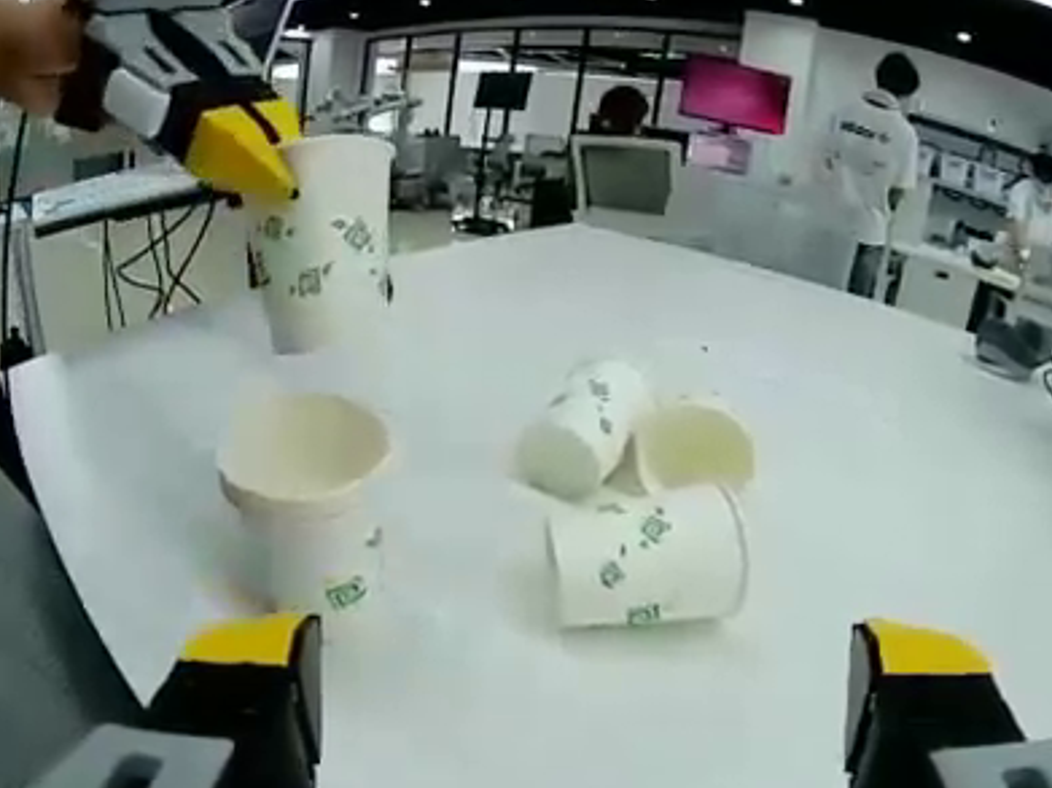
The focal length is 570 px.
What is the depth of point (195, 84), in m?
0.17
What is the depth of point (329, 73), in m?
4.95
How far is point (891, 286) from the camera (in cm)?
254.4
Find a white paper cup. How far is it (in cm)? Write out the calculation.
Position in the image: (690, 442)
Opposite edges: (632, 447), (750, 440)
Size in pixels = √((750 - 632)² + (447 - 440)²) = 118 px
True size ≈ 7.4 cm
Distance from the camera = focal length · true size / size in pixels = 570 · 7.4 / 118 = 35.7 cm
